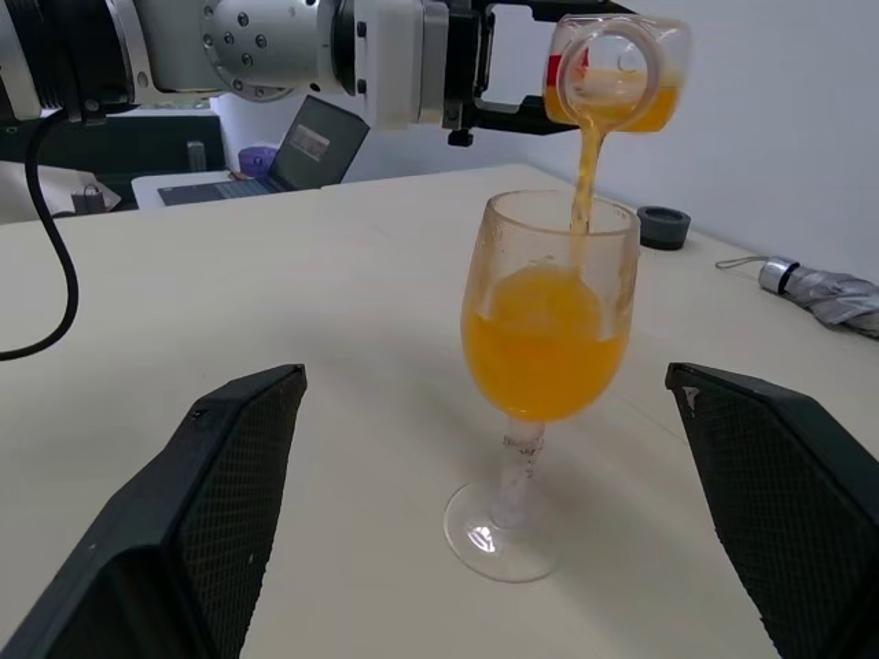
A grasp on the drink at (541, 357) requires a jaw opening of about 56 mm.
As for the stem at (523, 440) and the drink at (541, 357), the farther away is the stem.
